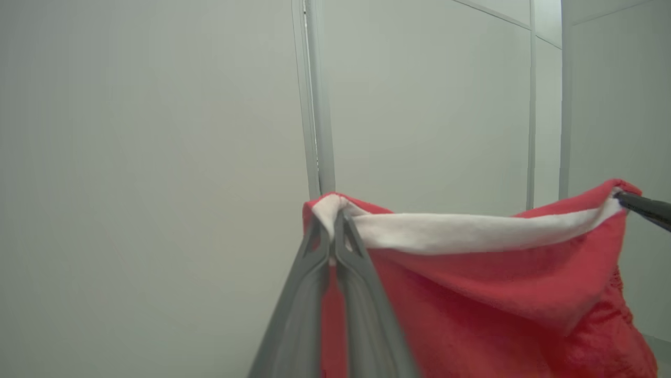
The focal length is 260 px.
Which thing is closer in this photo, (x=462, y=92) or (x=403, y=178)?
(x=403, y=178)

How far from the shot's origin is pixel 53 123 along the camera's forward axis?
1.181 ft

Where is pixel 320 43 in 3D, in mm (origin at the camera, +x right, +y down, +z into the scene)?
(-32, -312, 576)

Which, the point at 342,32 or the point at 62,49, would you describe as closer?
the point at 62,49

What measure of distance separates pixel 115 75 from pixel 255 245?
1.233 feet

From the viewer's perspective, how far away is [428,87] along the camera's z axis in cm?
75.1

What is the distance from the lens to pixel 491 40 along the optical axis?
89.0 centimetres

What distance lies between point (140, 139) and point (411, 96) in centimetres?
63.6

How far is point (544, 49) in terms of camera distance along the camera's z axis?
1078 mm

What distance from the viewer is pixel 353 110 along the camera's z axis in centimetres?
63.4

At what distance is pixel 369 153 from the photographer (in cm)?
66.7

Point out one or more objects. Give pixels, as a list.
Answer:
- garment (472, 293)

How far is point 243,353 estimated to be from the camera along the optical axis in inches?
20.82

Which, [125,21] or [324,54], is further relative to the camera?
[324,54]

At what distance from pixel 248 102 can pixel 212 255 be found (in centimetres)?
30.3

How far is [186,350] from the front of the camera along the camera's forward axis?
47.2 centimetres

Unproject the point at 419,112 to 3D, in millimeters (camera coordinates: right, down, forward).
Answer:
(244, -202, 744)

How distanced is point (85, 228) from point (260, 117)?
1.109 ft
